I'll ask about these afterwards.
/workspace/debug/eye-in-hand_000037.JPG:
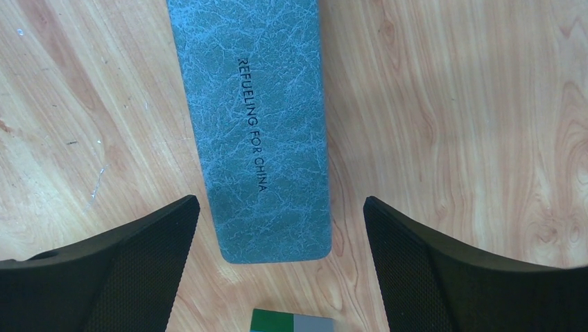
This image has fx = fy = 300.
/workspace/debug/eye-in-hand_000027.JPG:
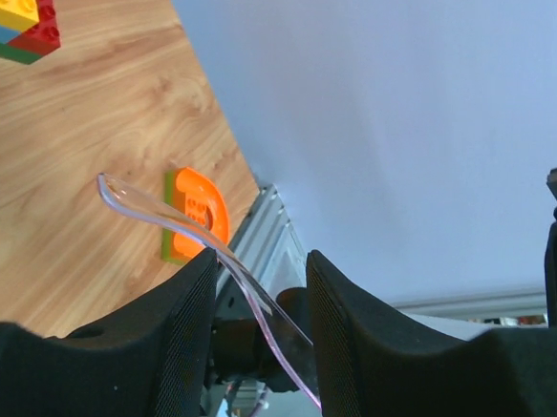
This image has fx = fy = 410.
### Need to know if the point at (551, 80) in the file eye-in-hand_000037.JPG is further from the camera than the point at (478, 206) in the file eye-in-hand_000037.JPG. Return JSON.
{"answer": false}

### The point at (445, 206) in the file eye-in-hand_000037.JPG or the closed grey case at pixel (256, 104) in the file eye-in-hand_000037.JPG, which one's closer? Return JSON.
{"answer": "closed grey case at pixel (256, 104) in the file eye-in-hand_000037.JPG"}

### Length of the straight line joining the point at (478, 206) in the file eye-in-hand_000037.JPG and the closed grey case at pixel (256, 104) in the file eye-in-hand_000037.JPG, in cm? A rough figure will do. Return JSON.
{"answer_cm": 16}

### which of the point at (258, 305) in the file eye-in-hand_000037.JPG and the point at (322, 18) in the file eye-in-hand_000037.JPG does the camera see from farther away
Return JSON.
{"answer": "point at (258, 305) in the file eye-in-hand_000037.JPG"}

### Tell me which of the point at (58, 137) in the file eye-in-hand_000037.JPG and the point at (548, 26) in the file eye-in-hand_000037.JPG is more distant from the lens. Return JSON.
{"answer": "point at (58, 137) in the file eye-in-hand_000037.JPG"}

